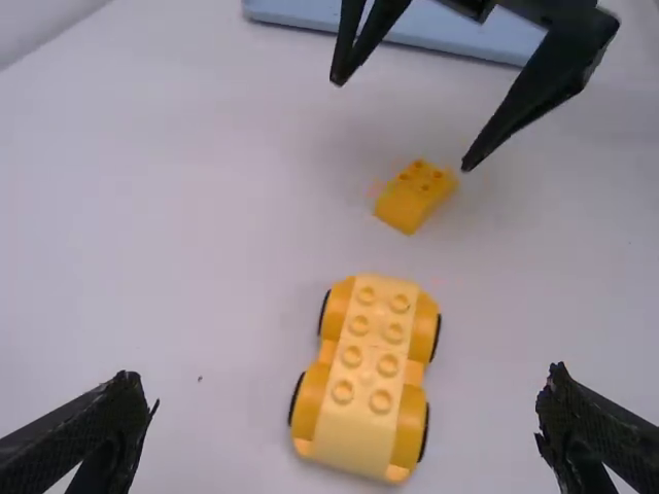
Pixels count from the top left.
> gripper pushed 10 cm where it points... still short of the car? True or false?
False.
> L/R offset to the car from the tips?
It comes to 1.2 cm to the right.
